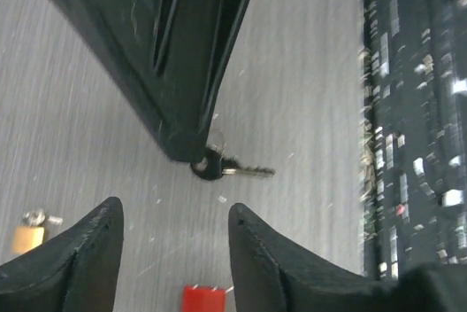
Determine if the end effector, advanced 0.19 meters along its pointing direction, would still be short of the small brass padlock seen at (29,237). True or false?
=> false
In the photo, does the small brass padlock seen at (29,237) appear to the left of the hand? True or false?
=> true
